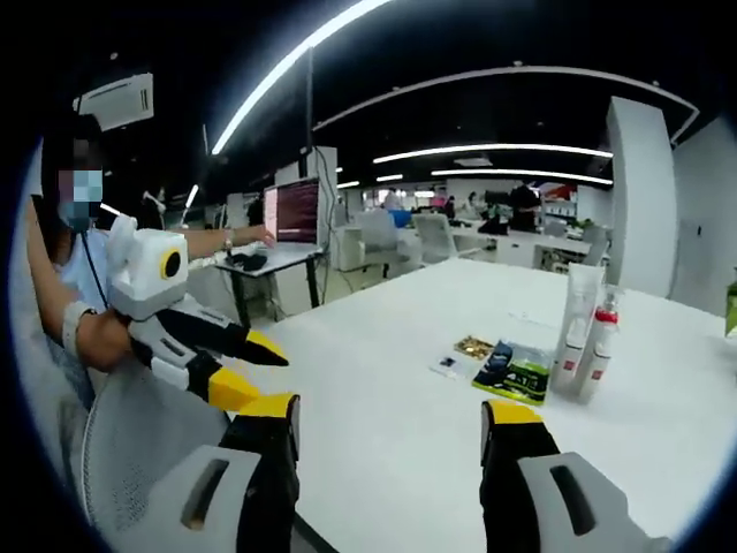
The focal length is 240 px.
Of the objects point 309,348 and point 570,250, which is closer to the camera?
point 309,348

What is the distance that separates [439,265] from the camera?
3.492ft

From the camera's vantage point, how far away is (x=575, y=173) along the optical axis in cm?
386.5

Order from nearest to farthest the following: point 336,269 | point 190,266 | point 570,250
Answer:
point 190,266, point 570,250, point 336,269

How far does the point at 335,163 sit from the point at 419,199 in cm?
222.7

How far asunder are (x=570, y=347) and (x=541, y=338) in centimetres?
18.7

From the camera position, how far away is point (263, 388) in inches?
12.59

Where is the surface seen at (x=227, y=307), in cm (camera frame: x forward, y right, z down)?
(150.4, -113.6, 13.4)

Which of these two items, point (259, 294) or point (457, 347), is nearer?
point (457, 347)

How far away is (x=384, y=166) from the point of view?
17.200ft

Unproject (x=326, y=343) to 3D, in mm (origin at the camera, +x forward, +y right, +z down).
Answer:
(456, -112, 108)

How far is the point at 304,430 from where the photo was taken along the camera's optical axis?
0.251 m

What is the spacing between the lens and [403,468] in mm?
202

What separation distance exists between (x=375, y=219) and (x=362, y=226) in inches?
7.60

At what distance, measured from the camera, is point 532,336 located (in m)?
0.436

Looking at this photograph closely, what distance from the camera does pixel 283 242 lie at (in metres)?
0.793

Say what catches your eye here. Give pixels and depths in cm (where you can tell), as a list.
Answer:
- monitor [295,213]: 74.8 cm
- bottles [598,348]

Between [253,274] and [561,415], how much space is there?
0.679 m
